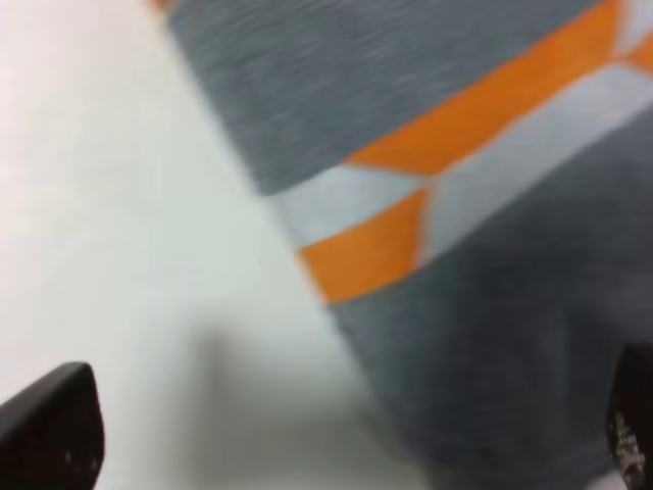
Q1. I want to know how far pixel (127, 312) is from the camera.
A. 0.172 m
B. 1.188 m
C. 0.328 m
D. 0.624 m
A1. A. 0.172 m

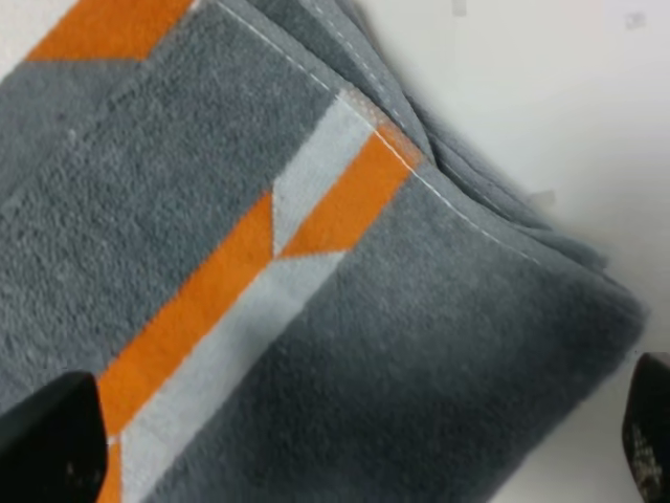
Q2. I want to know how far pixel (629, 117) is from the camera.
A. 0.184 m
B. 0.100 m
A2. A. 0.184 m

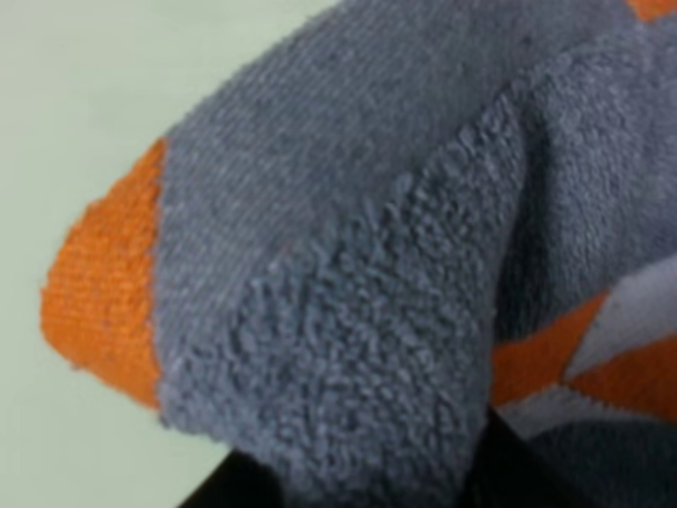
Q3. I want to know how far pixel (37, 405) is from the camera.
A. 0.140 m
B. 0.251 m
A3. B. 0.251 m

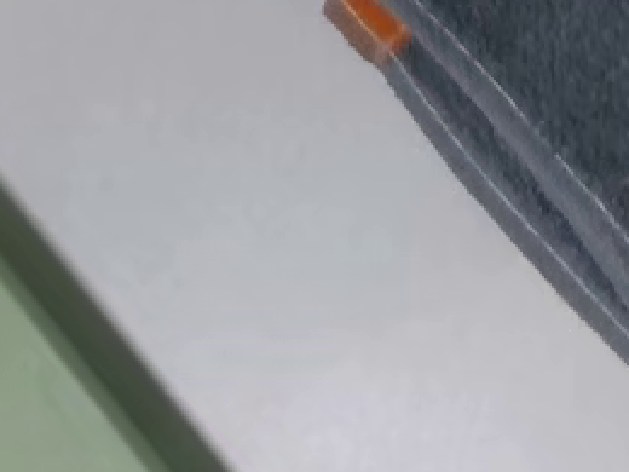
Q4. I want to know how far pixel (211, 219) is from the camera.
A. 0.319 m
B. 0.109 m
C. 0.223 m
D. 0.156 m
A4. A. 0.319 m

